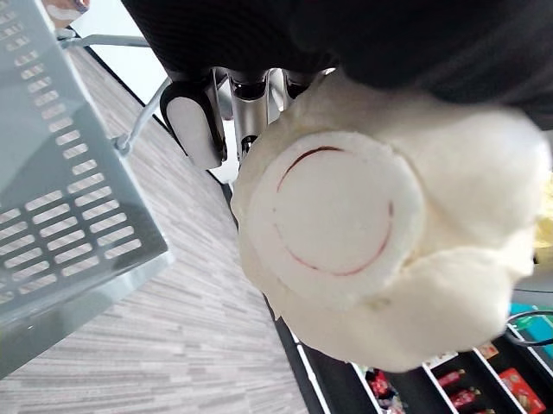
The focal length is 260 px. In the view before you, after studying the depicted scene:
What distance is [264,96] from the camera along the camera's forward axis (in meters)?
0.12

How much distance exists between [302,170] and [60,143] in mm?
275

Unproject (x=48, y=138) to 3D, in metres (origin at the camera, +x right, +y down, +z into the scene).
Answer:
(-0.211, -0.069, 0.234)

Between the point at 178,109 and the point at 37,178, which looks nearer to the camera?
the point at 178,109

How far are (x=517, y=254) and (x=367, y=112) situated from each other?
0.05 meters

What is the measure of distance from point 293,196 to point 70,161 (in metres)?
0.27

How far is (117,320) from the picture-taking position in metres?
0.80

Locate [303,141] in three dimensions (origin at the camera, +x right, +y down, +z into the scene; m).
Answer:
(0.005, -0.018, 0.064)

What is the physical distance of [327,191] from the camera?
6.2cm

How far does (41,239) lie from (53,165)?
0.07 m

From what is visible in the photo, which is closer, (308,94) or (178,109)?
(308,94)

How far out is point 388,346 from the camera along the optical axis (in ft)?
0.22

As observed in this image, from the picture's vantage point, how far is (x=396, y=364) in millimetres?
67

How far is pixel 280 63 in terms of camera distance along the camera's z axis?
0.258 feet

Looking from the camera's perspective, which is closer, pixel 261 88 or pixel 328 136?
pixel 328 136

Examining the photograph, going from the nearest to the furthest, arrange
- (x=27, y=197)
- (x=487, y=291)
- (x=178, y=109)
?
(x=487, y=291), (x=178, y=109), (x=27, y=197)

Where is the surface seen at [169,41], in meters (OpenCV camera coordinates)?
(-0.032, -0.049, 0.074)

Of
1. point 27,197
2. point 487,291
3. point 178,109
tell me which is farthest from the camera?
point 27,197

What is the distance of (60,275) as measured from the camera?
22.8 cm

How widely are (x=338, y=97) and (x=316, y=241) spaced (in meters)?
0.04

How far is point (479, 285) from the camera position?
0.06 meters

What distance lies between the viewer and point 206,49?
76mm
